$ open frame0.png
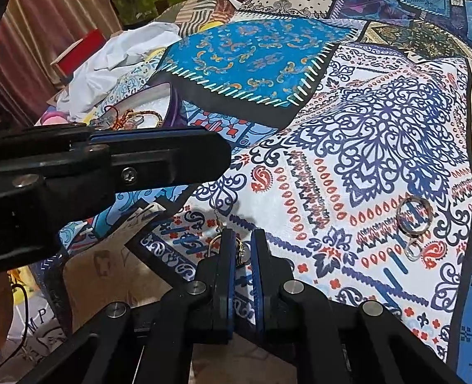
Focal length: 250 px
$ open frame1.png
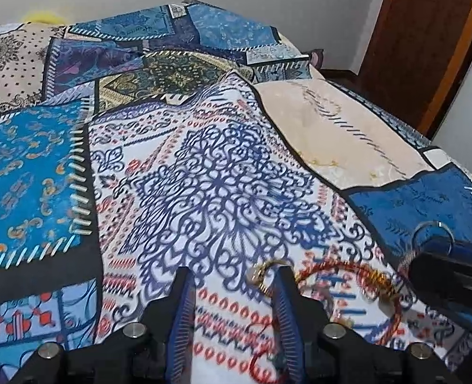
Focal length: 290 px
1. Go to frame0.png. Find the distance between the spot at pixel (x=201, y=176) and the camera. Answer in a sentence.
Along the camera's viewing axis, the spot at pixel (x=201, y=176) is 9.0 cm out.
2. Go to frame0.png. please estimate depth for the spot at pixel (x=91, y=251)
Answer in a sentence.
The distance from the camera to the spot at pixel (x=91, y=251) comes out to 14.5 cm.
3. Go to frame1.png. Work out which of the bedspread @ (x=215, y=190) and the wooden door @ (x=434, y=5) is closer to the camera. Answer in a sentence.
Between the wooden door @ (x=434, y=5) and the bedspread @ (x=215, y=190), the nearer to the camera turns out to be the bedspread.
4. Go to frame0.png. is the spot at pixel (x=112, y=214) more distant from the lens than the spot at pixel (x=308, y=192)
yes
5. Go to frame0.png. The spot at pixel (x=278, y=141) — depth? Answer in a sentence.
Judging by eye, the spot at pixel (x=278, y=141) is 16.0 cm from the camera.
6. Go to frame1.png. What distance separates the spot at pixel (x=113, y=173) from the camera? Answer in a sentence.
Judging by eye, the spot at pixel (x=113, y=173) is 22.3 cm from the camera.
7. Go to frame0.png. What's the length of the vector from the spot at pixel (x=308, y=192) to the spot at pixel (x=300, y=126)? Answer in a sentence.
Between the spot at pixel (x=308, y=192) and the spot at pixel (x=300, y=126), the distance is 5.2 cm.
